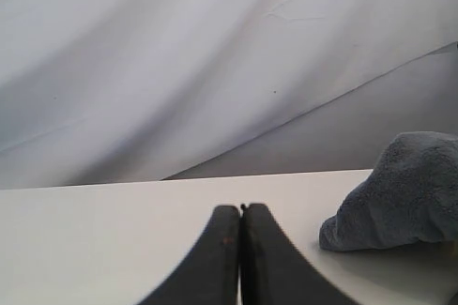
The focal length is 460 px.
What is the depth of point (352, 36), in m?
0.71
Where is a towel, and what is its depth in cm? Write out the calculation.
Position in the image: (440, 196)
Opposite edges: (429, 242), (436, 132)
Size in pixels = sqrt((436 - 429)**2 + (242 - 132)**2) = 110 px
Real size ~ 8.4 cm
Depth = focal length * real size / size in pixels = 460 * 8.4 / 110 = 35.1 cm
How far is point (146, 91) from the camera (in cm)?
68.7
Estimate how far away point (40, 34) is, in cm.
61.6
